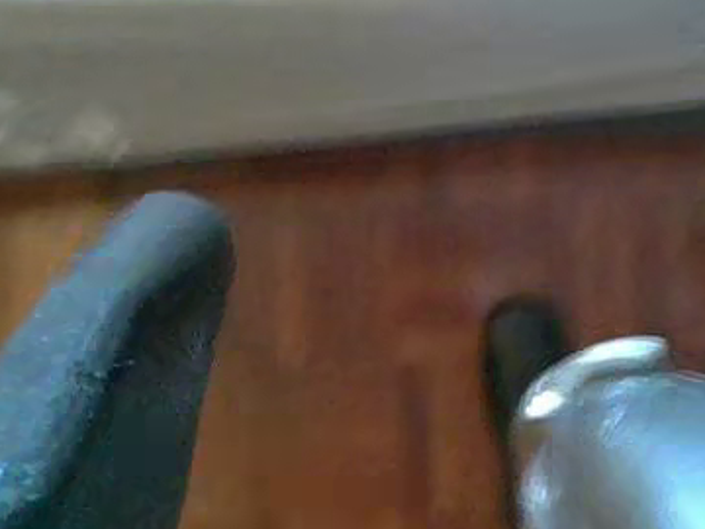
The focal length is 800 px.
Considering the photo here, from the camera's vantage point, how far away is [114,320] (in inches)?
2.83

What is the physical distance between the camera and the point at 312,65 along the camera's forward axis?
326 mm

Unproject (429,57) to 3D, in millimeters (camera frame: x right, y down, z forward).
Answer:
(32, -85, 315)

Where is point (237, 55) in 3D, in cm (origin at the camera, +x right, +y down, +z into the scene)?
(-4.5, -8.4, 31.6)

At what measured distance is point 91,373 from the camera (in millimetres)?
67

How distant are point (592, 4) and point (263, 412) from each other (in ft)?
1.66

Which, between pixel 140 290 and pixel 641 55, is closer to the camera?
pixel 140 290

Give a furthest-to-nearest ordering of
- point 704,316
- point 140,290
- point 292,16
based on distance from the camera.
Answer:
point 704,316 → point 292,16 → point 140,290

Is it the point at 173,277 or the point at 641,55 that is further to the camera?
the point at 641,55

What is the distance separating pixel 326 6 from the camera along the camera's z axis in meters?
0.27

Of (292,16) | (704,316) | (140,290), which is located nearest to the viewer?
(140,290)

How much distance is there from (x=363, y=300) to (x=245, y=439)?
15.7 centimetres

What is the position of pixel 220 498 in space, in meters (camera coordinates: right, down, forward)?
(-0.110, 0.199, 0.704)

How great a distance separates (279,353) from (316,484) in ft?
0.38

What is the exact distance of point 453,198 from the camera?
65.4 centimetres

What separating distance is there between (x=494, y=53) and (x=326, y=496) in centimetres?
48.0

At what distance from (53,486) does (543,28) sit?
26.2 cm

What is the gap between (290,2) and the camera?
27.3cm

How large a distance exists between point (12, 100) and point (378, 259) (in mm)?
356

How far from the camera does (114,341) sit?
7.0cm

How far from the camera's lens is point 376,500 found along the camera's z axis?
68.3 cm

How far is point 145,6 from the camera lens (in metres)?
0.28

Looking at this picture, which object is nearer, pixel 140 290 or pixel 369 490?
pixel 140 290
